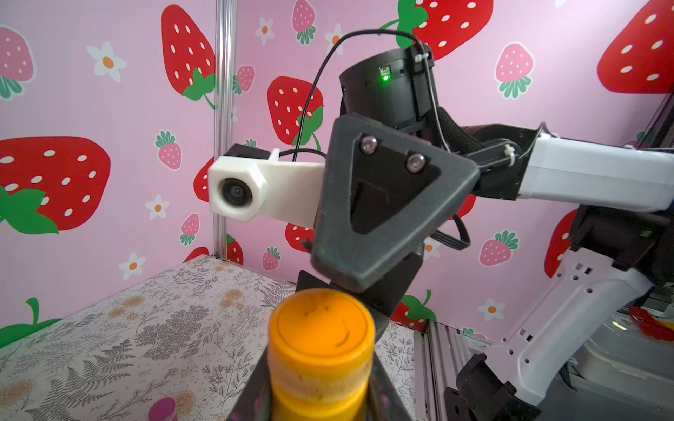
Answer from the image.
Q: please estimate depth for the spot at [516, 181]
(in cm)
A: 21.3 cm
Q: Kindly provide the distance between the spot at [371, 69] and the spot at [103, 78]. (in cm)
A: 56.9 cm
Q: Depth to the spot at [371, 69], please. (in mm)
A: 161 mm
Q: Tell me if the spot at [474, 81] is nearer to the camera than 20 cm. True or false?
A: false
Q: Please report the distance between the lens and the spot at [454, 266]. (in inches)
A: 23.3 in
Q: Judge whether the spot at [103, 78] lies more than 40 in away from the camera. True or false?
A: false
